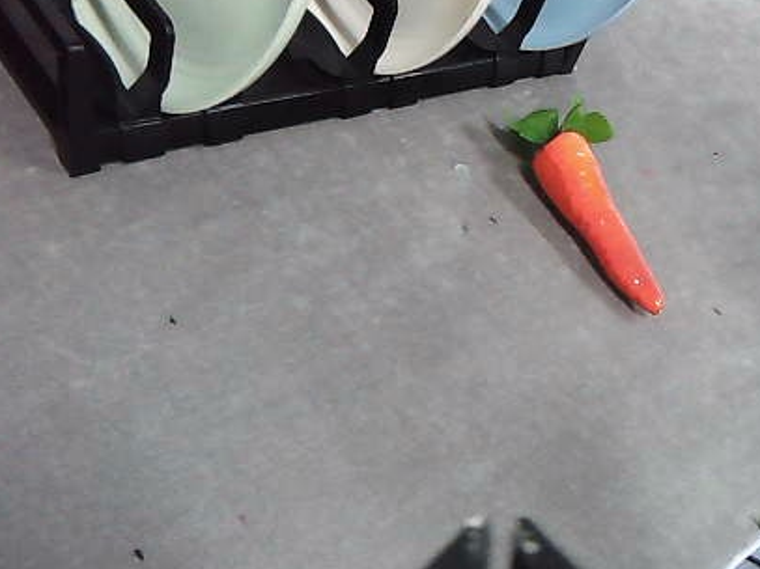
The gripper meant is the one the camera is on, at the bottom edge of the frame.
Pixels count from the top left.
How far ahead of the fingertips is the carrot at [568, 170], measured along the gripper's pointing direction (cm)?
44.6cm.
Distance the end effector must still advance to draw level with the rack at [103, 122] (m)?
0.344m.
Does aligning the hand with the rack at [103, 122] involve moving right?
No.
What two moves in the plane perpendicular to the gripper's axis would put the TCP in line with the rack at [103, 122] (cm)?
Left by 20.6cm and up by 4.1cm.
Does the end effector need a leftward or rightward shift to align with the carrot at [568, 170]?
Right.
